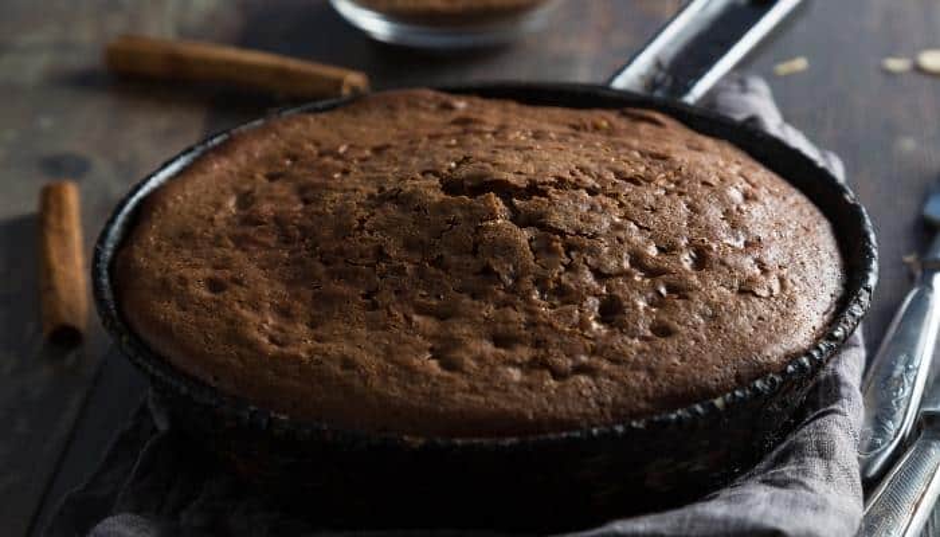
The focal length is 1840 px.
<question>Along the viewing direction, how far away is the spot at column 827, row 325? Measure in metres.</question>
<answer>~0.461 m.</answer>
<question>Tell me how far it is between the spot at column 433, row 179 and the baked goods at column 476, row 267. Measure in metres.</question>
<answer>~0.039 m.</answer>
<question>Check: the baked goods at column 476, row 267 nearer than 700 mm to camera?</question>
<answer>Yep.</answer>
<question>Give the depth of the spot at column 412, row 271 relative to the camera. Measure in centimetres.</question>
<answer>~46.3 cm.</answer>
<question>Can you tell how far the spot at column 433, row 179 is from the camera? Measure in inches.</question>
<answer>~19.3 in.</answer>
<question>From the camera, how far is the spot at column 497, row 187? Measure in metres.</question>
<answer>~0.482 m.</answer>
